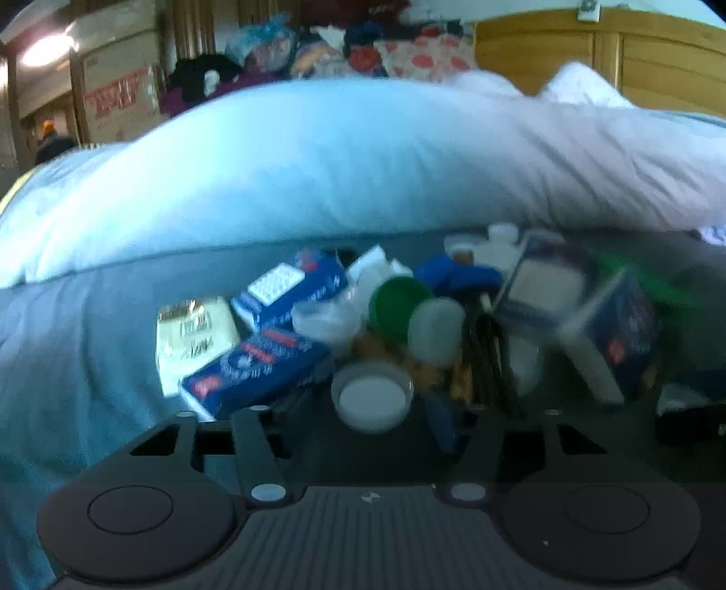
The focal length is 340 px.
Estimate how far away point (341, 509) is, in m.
0.057
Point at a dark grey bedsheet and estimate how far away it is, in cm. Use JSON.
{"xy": [81, 314], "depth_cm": 27.2}
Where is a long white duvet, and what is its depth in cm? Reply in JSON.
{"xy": [283, 160], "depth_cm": 36.1}
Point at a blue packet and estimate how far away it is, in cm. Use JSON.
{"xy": [313, 275], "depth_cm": 22.9}
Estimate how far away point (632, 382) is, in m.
0.136
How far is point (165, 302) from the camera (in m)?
0.269
